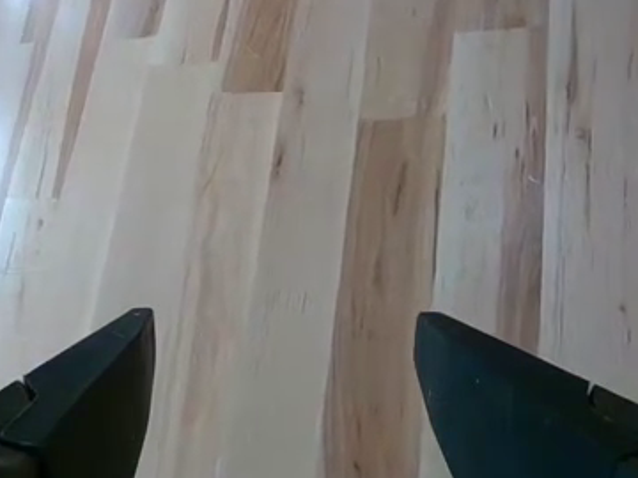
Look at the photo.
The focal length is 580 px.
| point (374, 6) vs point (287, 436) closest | point (287, 436) |
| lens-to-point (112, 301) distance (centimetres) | 31.0 |
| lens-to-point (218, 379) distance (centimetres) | 28.3 |
